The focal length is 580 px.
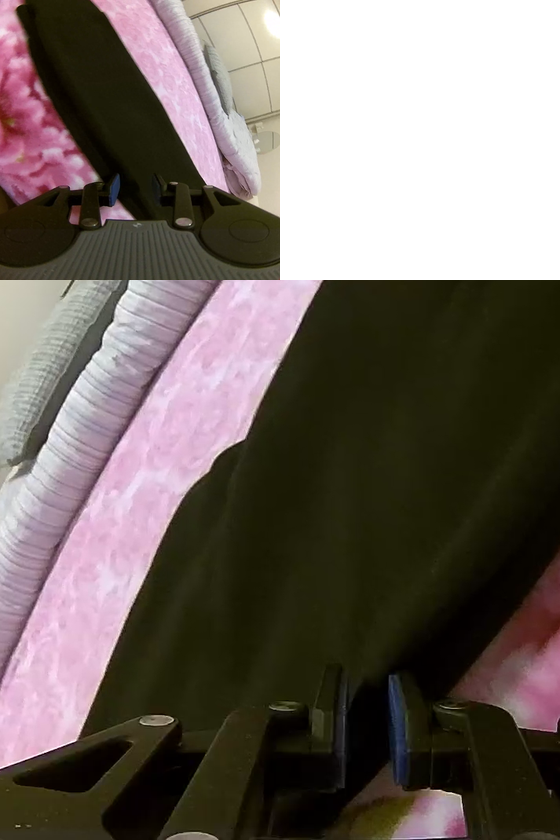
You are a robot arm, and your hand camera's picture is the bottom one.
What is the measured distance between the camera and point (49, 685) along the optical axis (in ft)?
2.311

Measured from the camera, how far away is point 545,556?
6.03 inches

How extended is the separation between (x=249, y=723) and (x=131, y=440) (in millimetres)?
724

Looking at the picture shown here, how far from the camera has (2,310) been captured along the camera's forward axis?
163.8cm

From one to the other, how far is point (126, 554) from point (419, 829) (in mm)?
490

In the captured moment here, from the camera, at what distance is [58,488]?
81.8 cm

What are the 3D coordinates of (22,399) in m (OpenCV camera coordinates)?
(-0.402, -0.240, 0.820)

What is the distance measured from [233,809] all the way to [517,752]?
0.132 ft

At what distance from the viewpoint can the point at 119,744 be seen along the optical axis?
84 millimetres

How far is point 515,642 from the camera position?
6.18 inches

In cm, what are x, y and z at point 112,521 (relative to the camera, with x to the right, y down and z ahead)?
(-20.4, -4.5, 69.4)

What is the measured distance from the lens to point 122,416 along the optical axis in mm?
812

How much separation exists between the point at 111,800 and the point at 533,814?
51 mm

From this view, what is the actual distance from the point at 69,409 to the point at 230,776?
824 mm

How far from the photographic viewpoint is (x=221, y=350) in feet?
1.923

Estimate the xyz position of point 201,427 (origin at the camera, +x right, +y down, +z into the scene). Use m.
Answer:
(-0.076, -0.123, 0.540)

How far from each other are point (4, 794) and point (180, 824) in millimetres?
24

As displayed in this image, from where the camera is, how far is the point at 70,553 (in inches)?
32.75
